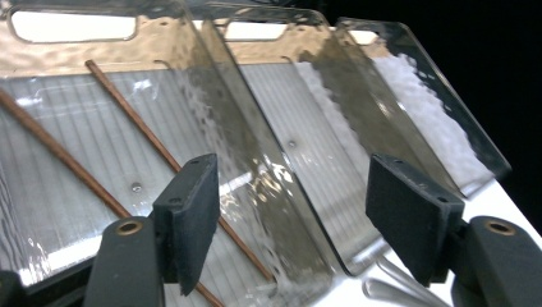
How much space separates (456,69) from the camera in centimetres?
92.7

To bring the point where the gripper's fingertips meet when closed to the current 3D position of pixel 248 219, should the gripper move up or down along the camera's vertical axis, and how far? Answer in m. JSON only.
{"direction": "down", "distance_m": 0.052}

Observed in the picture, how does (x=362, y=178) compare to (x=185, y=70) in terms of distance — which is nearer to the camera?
(x=185, y=70)

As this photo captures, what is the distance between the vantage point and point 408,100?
1.486ft

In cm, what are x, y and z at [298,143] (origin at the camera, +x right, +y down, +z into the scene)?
(3.2, -1.2, 32.2)

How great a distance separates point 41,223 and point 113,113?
10.2 centimetres

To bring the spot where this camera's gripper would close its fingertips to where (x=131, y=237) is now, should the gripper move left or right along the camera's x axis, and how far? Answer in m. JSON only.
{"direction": "left", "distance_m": 0.041}

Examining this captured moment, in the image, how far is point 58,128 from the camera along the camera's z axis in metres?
0.217

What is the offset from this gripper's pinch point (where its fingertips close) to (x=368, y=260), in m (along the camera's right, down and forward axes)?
(0.062, 0.071, 0.089)

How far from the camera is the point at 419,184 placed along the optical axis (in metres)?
0.078

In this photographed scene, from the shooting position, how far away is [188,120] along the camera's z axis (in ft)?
0.892

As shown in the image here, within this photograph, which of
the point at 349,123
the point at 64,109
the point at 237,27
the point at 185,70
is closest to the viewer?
the point at 64,109

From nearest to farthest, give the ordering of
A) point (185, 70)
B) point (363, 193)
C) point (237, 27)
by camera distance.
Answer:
point (185, 70) → point (237, 27) → point (363, 193)

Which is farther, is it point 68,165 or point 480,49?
point 480,49

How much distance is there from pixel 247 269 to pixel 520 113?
0.980 m

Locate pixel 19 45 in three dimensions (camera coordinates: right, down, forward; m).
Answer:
(-0.192, -0.083, 0.211)

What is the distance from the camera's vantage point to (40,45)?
0.218 m

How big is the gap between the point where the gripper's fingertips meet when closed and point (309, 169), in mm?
201

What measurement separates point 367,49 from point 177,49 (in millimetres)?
317

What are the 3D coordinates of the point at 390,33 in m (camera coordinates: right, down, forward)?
(0.191, -0.192, 0.441)

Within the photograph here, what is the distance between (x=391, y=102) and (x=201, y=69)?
0.705ft

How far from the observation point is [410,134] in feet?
1.013

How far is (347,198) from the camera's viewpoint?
316 millimetres

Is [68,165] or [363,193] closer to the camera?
[68,165]

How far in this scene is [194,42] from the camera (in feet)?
0.807

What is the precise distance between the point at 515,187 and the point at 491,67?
37.3 cm

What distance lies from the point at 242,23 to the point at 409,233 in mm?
282
